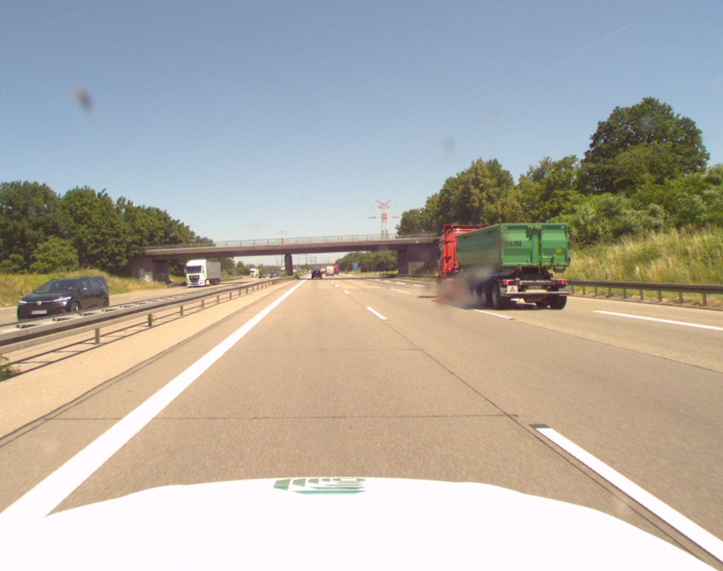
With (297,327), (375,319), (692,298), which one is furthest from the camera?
(692,298)

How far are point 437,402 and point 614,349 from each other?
560cm

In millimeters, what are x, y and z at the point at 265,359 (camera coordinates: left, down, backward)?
(1712, 1262, -9768)

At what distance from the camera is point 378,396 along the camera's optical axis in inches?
268

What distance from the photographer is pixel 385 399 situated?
663 centimetres

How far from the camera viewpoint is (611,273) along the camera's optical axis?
106 feet

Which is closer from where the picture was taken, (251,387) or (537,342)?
(251,387)

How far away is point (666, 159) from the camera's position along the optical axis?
68633mm

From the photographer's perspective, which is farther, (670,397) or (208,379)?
(208,379)

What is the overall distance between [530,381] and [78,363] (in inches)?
286

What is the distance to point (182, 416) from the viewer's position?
5.84 metres

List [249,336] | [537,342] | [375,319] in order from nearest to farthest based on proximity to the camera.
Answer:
[537,342] < [249,336] < [375,319]

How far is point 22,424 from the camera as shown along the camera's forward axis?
556 cm

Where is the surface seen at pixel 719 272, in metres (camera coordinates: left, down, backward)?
(-14.65, -0.59, -24.81)

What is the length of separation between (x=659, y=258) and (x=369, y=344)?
2371 cm

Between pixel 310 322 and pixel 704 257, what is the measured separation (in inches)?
783

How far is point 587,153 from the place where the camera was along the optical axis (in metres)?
76.7

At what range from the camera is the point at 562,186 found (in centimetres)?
7612

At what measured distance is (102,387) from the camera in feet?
24.2

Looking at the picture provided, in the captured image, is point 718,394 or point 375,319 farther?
point 375,319

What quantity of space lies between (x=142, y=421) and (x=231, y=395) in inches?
54.9

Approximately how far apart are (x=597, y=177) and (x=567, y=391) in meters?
72.3

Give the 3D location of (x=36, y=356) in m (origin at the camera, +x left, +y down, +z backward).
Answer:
(6.34, 1.36, -10.46)
